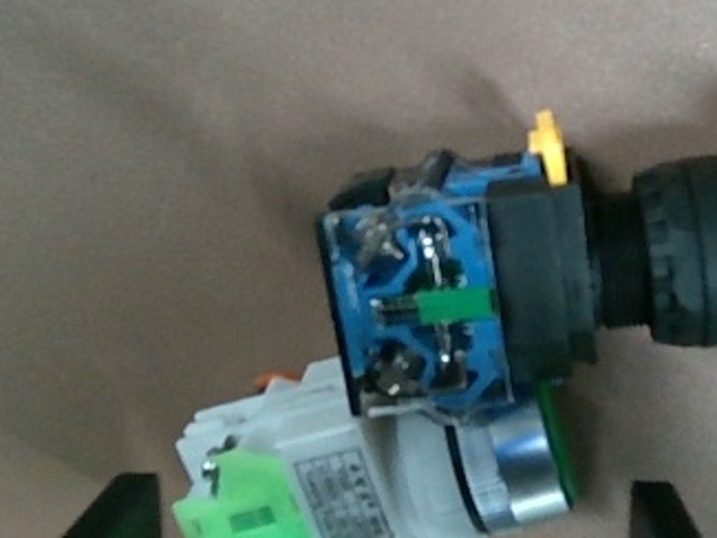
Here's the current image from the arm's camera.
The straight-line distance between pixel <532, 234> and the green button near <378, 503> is 50 mm.
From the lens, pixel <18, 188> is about 157 mm away.
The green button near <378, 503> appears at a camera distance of 134 mm.
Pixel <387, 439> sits 136 mm from the camera.
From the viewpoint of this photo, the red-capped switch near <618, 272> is 121 mm away.
